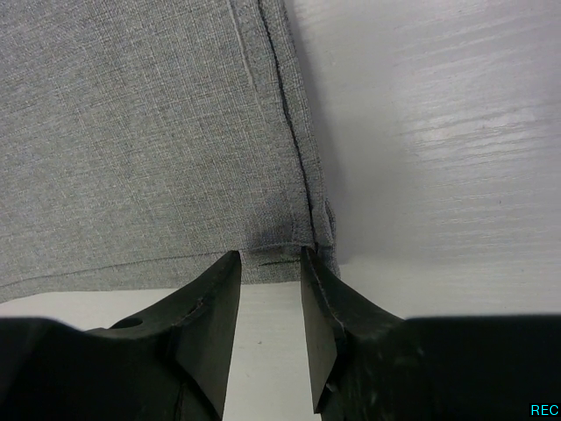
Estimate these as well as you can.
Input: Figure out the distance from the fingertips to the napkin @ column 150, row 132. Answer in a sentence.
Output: Distance from the claw tips to the napkin @ column 150, row 132 is estimated at 7.2 cm.
